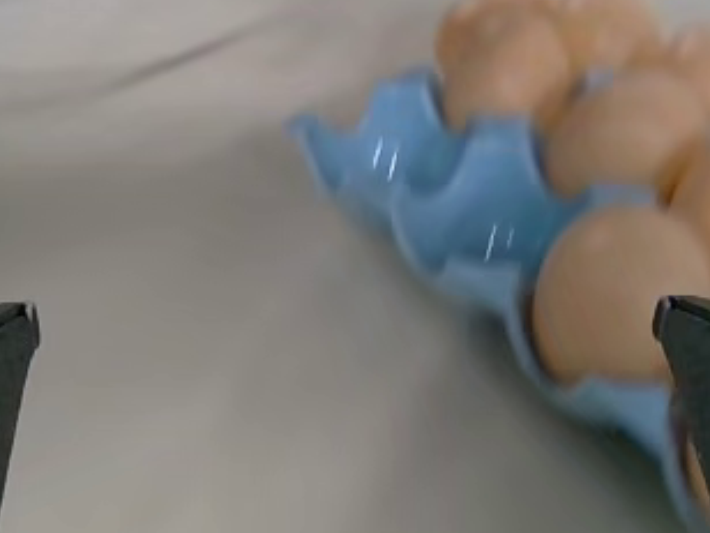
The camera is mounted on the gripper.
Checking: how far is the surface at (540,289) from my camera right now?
21.1 centimetres
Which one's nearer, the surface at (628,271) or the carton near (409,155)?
The surface at (628,271)
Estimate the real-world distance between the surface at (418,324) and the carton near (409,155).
5.8 centimetres
